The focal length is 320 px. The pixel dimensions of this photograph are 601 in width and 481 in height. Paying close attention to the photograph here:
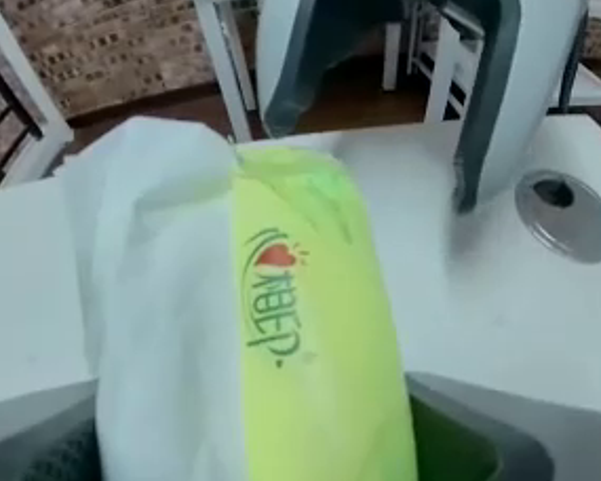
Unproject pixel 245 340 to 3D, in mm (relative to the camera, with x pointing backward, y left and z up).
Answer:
(-90, 16, -29)

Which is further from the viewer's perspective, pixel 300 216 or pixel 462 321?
pixel 462 321

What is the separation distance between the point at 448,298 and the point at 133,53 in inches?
78.54

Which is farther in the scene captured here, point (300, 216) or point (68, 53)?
point (68, 53)

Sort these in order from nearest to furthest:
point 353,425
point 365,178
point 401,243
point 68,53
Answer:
point 353,425, point 401,243, point 365,178, point 68,53

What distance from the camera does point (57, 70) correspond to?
4.767 ft

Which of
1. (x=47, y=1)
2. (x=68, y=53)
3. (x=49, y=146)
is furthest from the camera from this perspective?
(x=49, y=146)

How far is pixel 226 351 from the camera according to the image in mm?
88

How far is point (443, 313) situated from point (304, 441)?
0.098 meters

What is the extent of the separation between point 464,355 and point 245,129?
3.872 feet

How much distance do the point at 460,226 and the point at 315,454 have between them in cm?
14.3

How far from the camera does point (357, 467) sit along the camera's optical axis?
7.4 centimetres

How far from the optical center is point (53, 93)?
1571 mm

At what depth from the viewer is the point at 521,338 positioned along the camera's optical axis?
0.134 metres

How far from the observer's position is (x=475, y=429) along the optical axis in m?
0.069

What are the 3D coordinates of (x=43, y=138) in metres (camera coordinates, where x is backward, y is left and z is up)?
(-1.610, 1.659, 0.655)

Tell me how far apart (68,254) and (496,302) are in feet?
0.847

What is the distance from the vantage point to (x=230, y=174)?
115 mm

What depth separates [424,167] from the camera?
0.198 meters

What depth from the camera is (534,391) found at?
120 millimetres

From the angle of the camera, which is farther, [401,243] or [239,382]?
[401,243]

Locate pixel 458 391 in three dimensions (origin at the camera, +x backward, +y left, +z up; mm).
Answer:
(-91, -50, -47)

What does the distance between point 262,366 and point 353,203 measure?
0.068 metres
